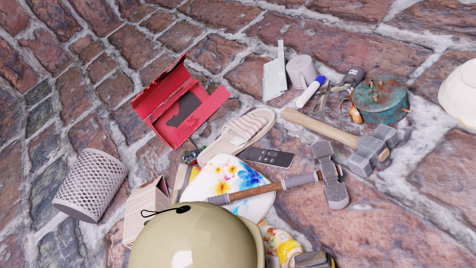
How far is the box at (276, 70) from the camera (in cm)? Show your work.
Edges: (278, 40), (278, 96)
Physical size parallel to the image plane ~ 17.9 cm
Apparent size = 96 - 40 = 56 px
Focal length ~ 340 px
Distance = focal length * physical size / apparent size = 340 * 17.9 / 56 = 108.7 cm
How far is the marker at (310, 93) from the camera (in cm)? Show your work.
Edges: (323, 75), (297, 106)
Physical size parallel to the image plane ~ 11.3 cm
Apparent size = sqrt((323 - 297)**2 + (106 - 75)**2) = 40 px
Distance = focal length * physical size / apparent size = 340 * 11.3 / 40 = 96.1 cm
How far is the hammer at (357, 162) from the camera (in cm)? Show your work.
Edges: (282, 118), (399, 139)
Physical size parallel to the image plane ~ 28.9 cm
Apparent size = sqrt((399 - 282)**2 + (139 - 118)**2) = 119 px
Distance = focal length * physical size / apparent size = 340 * 28.9 / 119 = 82.6 cm
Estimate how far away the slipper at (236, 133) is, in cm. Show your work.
Edges: (197, 161), (273, 111)
Physical size parallel to the image plane ~ 25.5 cm
Apparent size = sqrt((273 - 197)**2 + (161 - 111)**2) = 91 px
Distance = focal length * physical size / apparent size = 340 * 25.5 / 91 = 95.3 cm
